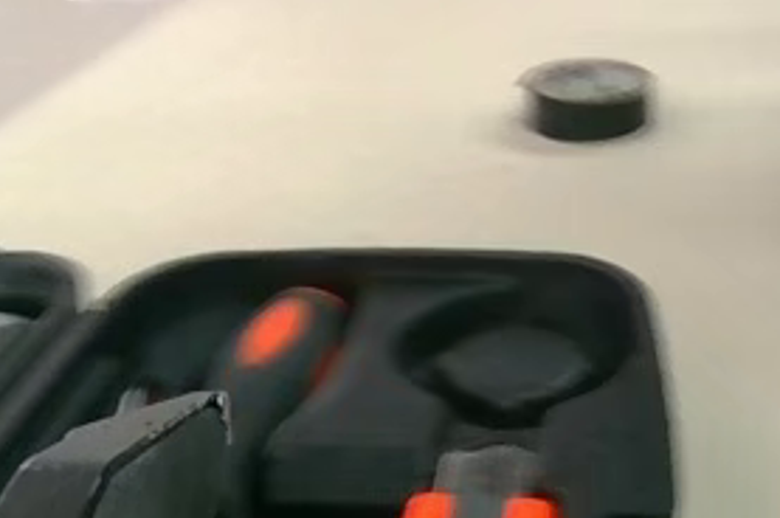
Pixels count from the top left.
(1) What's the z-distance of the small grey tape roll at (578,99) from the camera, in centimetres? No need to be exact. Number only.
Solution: 41
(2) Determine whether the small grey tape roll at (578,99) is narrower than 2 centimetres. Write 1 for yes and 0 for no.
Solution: 0
